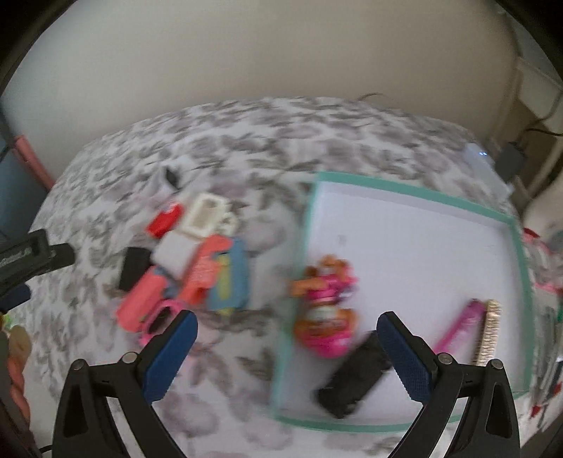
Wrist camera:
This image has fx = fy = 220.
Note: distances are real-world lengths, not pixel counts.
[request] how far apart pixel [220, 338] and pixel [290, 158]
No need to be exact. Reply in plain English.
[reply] The straight-line distance between pixel [220, 338] and pixel [290, 158] is 9 in.
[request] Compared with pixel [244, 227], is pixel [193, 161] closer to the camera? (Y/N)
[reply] N
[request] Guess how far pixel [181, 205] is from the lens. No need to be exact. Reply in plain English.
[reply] The depth of pixel [181, 205] is 10 in.
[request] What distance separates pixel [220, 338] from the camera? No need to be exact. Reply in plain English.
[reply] The picture puts pixel [220, 338] at a depth of 7 in.
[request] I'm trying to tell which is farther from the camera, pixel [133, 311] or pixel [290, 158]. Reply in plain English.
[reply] Seen from the camera, of pixel [133, 311] and pixel [290, 158] the further one is pixel [290, 158].
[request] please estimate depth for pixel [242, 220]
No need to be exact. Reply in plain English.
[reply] The z-distance from the camera to pixel [242, 220] is 9 in.
